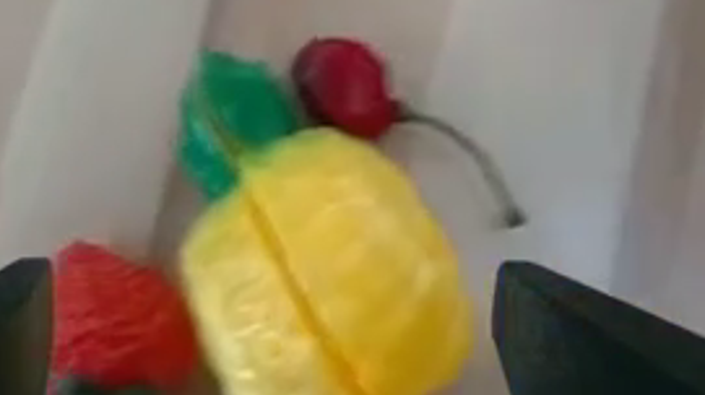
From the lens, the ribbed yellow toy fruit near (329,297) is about 0.137 m away.
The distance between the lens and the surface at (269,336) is 0.138 m.
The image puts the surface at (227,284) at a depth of 0.142 m.
